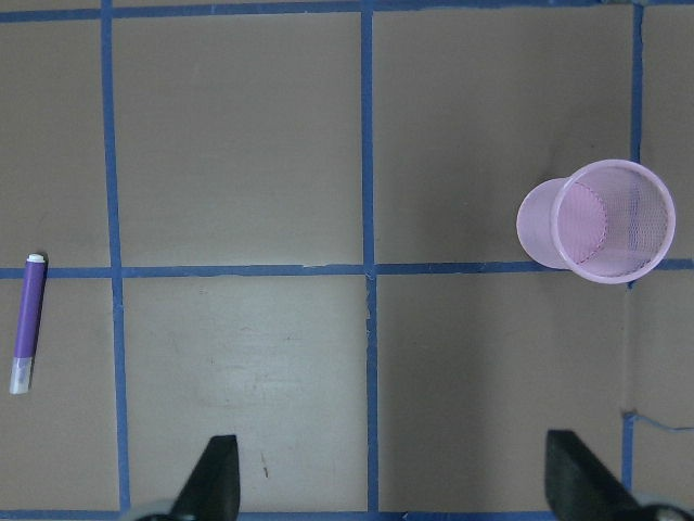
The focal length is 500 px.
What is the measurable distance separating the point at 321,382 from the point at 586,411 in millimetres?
251

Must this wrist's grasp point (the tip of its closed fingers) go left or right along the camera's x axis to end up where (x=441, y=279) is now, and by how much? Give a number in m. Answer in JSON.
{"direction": "right", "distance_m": 0.073}

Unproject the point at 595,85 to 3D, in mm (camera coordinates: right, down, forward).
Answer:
(223, -161, 455)

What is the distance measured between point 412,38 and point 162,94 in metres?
0.236

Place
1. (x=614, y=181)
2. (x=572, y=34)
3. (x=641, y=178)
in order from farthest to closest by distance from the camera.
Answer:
(x=572, y=34) → (x=614, y=181) → (x=641, y=178)

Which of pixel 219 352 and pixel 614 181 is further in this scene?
pixel 219 352

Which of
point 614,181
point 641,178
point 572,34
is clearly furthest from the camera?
point 572,34

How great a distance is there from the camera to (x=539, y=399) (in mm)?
474

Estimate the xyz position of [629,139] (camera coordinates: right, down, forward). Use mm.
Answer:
(255, -112, 457)

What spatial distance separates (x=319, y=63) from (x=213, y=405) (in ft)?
1.102

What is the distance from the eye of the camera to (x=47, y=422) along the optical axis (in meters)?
0.487

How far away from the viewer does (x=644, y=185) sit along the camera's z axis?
1.227ft

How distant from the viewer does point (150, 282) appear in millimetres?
476

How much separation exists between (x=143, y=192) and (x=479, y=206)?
0.313 metres

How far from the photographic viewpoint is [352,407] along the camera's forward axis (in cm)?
47.9

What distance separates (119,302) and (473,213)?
1.126 ft

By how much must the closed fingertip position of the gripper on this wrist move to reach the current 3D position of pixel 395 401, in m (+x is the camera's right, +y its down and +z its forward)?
(0.031, 0.074, 0.317)

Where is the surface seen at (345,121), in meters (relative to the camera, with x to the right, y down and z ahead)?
(-0.004, -0.130, 0.462)

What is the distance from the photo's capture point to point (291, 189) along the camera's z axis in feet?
1.534

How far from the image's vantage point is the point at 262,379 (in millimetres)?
479

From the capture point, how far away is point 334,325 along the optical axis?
474 millimetres

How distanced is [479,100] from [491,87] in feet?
0.052

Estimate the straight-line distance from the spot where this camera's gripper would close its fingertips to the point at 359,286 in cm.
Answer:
31.3

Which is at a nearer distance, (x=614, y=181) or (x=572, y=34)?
(x=614, y=181)

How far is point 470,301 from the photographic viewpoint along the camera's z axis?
470 millimetres

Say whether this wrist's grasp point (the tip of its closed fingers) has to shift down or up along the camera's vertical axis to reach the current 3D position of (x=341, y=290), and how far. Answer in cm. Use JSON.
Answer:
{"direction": "up", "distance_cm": 3.1}

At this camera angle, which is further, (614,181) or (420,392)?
(420,392)
